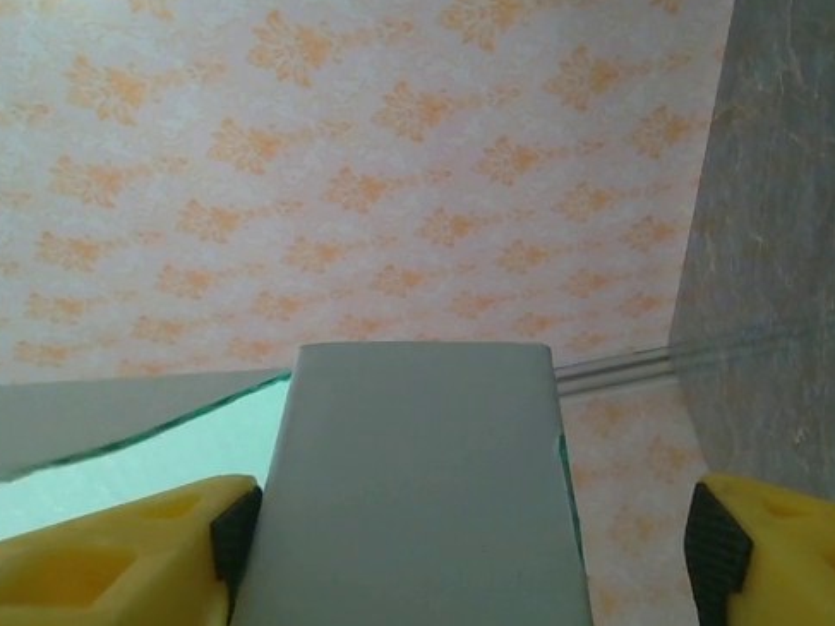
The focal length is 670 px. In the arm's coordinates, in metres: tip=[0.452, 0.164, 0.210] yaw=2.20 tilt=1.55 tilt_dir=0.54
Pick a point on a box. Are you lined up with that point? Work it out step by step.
Box: at (417, 515)
Where the gripper would land if lowered vertically: (494, 501)
Offset right in the image ≈ -0.004 m
Offset up in the image ≈ 0.006 m (measured in the arm's xy plane; from this camera angle, the point appears below the landing spot)
Image right, in the arm's axes = (cos(yaw), sin(yaw)) = (cos(2.20), sin(2.20)) = (-0.589, 0.808)
Image up, in the arm's axes = (-sin(yaw), cos(yaw)) = (-0.808, -0.589)
Move = offset right · image right + offset up · image up = -0.004 · (-0.589, 0.808) + 0.006 · (-0.808, -0.589) = (-0.002, -0.007) m
New position = tip + move = (0.452, 0.164) + (-0.002, -0.007) = (0.450, 0.157) m
Length of the move = √((-0.002)² + (-0.007)²) = 0.007 m
Lined up (within 0.02 m)? 0.007 < 0.02, so yes
